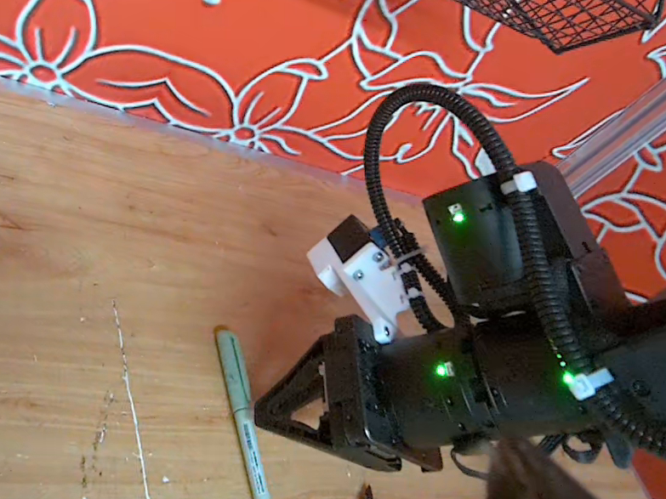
Hey, which is nearer the camera, pixel column 611, row 217 or pixel column 478, row 331?
Answer:
pixel column 478, row 331
Pixel column 294, row 298 is how far from the camera in metres? Leave out the unit.
Answer:
0.546
Determine the distance from pixel column 420, row 388 to pixel column 294, row 298. Use metres. Leave out the unit.
Answer:
0.209
